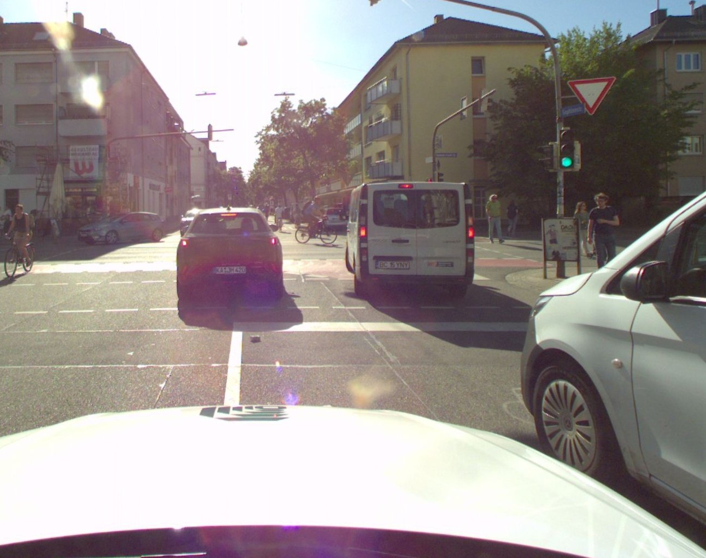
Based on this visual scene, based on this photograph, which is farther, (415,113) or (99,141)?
(415,113)

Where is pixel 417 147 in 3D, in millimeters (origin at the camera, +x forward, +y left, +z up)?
(36187, -4044, 8680)

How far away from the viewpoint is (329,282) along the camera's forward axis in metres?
10.8

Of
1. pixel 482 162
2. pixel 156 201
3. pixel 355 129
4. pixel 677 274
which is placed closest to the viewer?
pixel 677 274

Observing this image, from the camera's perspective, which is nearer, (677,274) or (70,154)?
(677,274)

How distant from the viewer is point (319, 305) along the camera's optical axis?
8515 millimetres

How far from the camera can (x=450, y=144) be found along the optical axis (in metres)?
36.6

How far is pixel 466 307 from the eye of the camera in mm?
8709

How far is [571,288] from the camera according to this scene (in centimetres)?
343

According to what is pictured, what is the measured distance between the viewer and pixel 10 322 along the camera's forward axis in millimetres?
6504

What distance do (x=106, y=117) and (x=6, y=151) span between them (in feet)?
24.6

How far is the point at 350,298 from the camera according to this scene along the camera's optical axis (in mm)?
9178

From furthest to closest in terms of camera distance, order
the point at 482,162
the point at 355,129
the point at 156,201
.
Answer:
the point at 355,129 → the point at 156,201 → the point at 482,162

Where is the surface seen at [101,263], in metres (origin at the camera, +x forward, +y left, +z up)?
(13.90, 7.04, 0.34)

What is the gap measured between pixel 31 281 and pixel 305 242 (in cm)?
1254

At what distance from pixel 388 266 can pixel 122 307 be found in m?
4.30

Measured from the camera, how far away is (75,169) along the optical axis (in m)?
29.6

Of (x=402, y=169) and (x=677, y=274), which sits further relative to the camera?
(x=402, y=169)

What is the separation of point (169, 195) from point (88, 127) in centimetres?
2128

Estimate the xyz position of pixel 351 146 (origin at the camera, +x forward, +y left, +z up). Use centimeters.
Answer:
(4597, 25, 1135)

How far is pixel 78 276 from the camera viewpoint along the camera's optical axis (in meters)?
11.4

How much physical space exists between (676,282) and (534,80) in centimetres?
3027

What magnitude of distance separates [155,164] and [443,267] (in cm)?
3931
